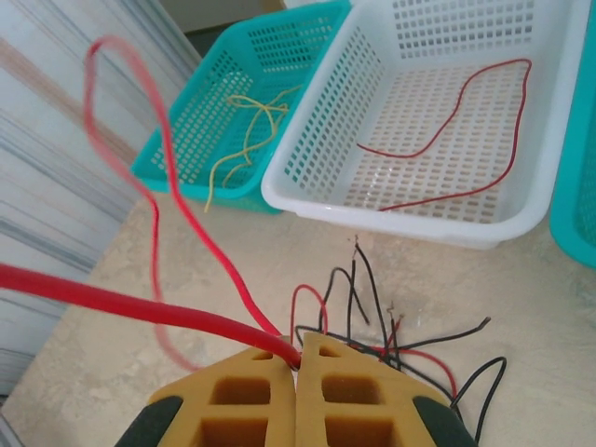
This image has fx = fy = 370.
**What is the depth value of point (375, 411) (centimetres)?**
Seen from the camera, point (375, 411) lies at a depth of 6.0 cm.

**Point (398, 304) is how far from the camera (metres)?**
Seen from the camera, point (398, 304) lies at a depth of 0.375 m.

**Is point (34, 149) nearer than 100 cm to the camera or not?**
Yes.

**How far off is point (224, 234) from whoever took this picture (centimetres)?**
The distance from the camera to point (224, 234) is 54.5 cm.

